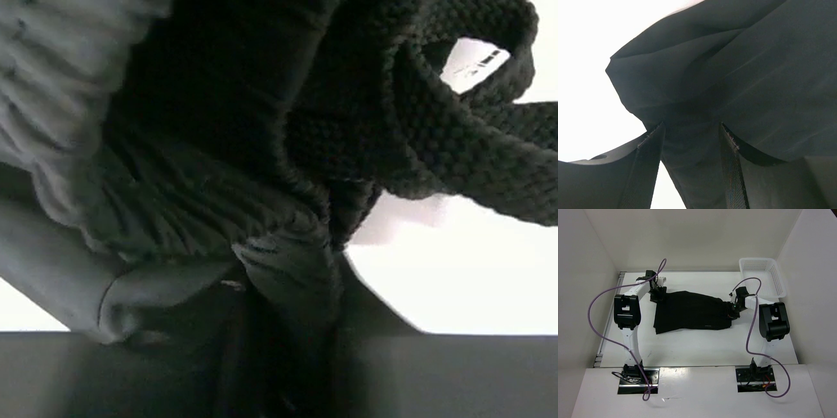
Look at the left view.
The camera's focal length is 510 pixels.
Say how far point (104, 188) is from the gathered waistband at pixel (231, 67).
~31mm
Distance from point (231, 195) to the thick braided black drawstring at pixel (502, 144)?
~43mm
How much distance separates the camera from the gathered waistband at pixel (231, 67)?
~79mm
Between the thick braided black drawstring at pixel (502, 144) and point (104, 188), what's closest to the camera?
the thick braided black drawstring at pixel (502, 144)
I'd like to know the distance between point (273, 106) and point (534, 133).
~42mm
